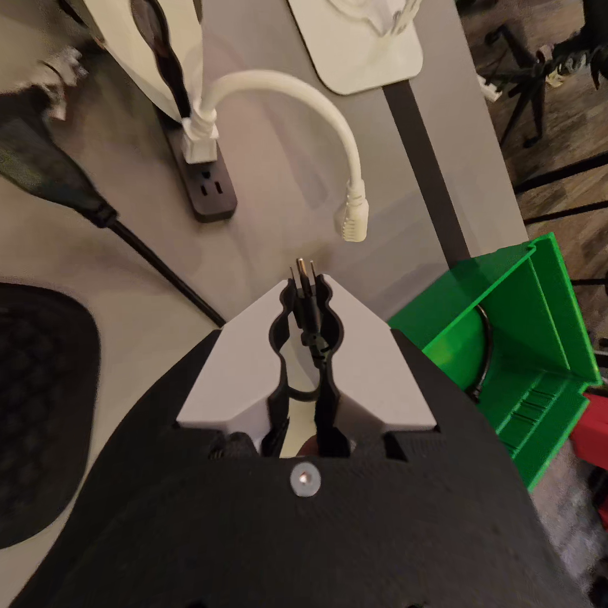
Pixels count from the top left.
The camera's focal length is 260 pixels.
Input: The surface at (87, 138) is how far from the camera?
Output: 20.7 centimetres.
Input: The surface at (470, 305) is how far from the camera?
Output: 22.9 centimetres.
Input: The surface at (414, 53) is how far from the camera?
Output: 32.8 centimetres.
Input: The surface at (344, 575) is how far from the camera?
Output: 3.9 centimetres.
